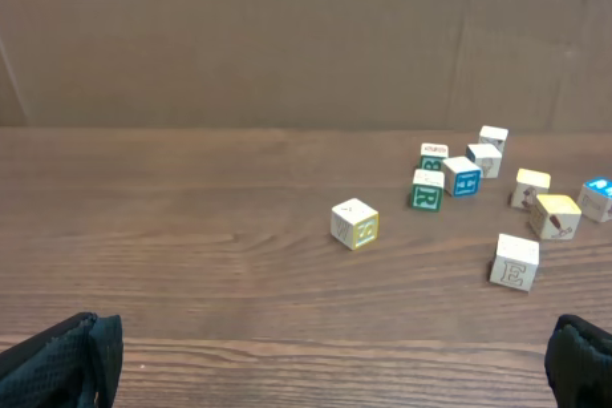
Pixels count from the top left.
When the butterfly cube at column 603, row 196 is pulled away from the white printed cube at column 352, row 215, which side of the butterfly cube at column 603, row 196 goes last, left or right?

left

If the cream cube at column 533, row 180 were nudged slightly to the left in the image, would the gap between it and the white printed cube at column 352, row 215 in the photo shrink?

yes

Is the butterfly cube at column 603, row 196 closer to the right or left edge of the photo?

right

